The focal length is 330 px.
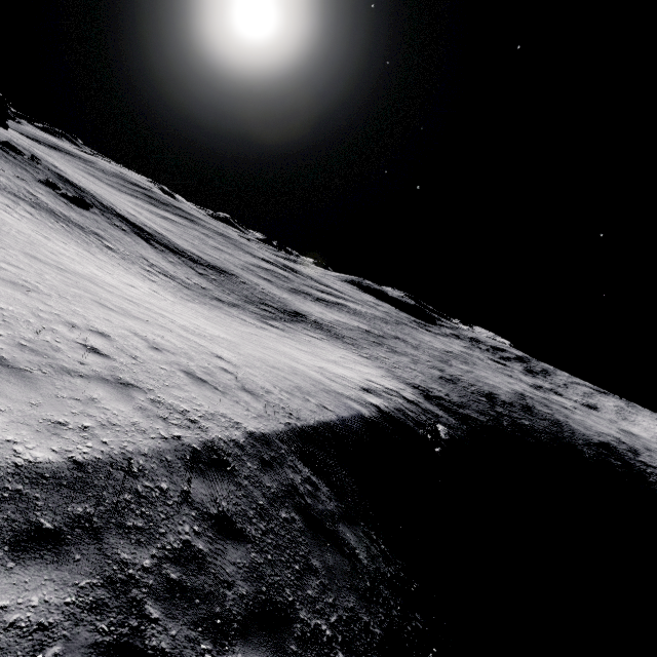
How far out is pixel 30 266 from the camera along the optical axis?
31.8 ft

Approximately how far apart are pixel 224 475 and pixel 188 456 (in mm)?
746

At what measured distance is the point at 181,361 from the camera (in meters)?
8.56

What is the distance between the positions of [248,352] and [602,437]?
215 ft

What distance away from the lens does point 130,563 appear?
343cm

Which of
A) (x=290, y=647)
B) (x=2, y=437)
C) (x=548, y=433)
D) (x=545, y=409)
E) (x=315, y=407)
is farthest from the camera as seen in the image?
(x=545, y=409)

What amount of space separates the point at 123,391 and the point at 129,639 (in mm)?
3564

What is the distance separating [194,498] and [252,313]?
32522 millimetres

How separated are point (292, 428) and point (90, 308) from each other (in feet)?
20.2

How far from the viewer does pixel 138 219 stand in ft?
156

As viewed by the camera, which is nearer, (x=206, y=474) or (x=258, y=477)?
(x=206, y=474)

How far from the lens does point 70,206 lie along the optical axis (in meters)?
31.8

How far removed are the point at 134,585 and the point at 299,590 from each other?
9.09ft

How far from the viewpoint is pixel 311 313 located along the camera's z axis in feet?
175

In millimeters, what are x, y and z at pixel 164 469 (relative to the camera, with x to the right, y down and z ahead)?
(-2296, 1979, 4605)

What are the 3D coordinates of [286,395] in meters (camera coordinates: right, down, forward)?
(-1.47, 2.38, 11.65)

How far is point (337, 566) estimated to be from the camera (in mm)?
6375

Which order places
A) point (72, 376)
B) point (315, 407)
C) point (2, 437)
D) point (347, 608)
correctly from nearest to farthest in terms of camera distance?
point (2, 437) < point (72, 376) < point (347, 608) < point (315, 407)

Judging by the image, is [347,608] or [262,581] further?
[347,608]

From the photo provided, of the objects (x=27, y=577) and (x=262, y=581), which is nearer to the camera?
(x=27, y=577)

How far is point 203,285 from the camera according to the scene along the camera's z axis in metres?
37.2

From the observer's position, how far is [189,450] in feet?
17.3

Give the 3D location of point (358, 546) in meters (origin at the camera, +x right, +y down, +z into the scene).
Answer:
(0.70, 5.07, 7.64)
